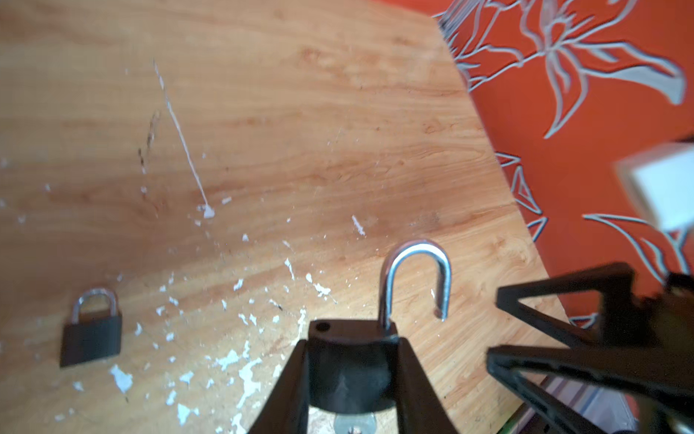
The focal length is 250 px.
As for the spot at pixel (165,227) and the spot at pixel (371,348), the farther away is the spot at pixel (165,227).
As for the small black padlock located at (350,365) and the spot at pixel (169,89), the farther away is the spot at pixel (169,89).
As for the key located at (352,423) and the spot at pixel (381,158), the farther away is the spot at pixel (381,158).
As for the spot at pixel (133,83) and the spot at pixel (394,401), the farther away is the spot at pixel (133,83).
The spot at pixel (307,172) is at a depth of 32.2 centimeters.
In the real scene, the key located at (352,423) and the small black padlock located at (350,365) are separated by 3.3 centimeters, point to point.
